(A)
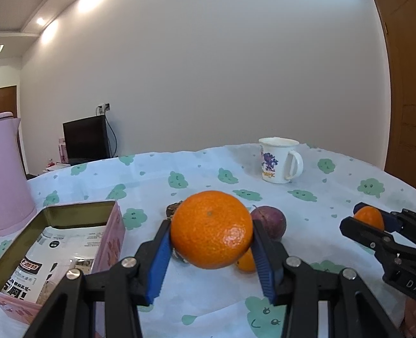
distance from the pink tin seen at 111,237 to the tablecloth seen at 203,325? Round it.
Somewhere around 14cm.
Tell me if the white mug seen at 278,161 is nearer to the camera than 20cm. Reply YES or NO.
NO
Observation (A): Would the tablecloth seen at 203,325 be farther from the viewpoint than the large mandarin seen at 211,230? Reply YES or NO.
YES
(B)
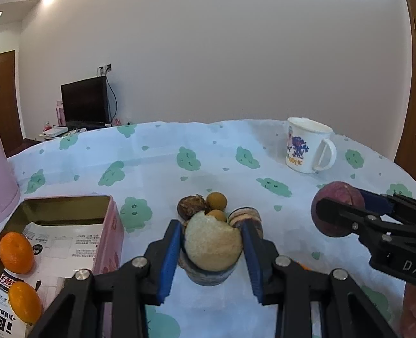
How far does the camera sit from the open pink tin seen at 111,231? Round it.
It's roughly 17cm from the lens.
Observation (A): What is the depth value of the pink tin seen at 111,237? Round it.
Roughly 20cm.
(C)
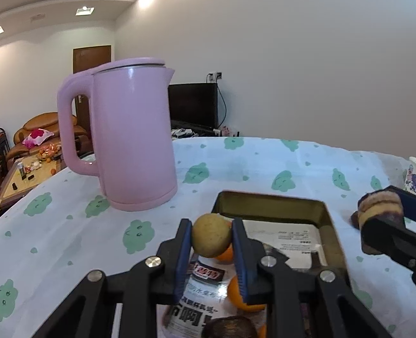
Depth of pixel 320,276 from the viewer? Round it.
I'd estimate 6cm.
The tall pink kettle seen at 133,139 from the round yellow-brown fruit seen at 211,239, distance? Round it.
My estimate is 21cm.
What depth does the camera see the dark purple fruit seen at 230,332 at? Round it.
Estimated at 10cm.
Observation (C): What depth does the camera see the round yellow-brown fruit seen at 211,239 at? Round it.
10cm from the camera.
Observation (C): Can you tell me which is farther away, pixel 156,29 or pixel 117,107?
Pixel 156,29 is further away.
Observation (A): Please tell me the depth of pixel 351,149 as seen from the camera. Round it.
About 116cm.
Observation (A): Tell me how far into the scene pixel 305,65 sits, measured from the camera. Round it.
111cm from the camera.
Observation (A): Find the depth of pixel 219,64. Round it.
129cm from the camera.
